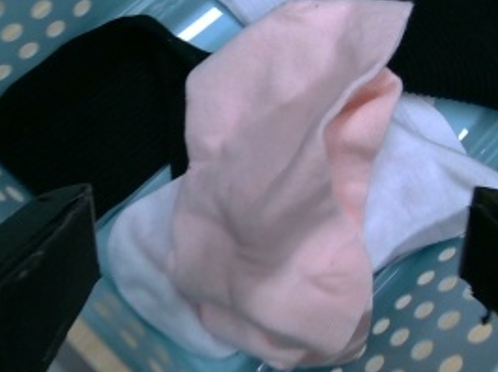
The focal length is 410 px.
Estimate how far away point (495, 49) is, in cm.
19.8
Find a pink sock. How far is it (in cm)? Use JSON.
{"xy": [283, 191], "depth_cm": 14.9}
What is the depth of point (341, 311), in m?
0.160
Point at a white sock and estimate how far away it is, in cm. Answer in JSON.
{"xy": [425, 182], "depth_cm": 17.4}
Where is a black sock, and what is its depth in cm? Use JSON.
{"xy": [88, 111], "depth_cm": 18.9}
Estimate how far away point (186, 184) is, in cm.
17.5
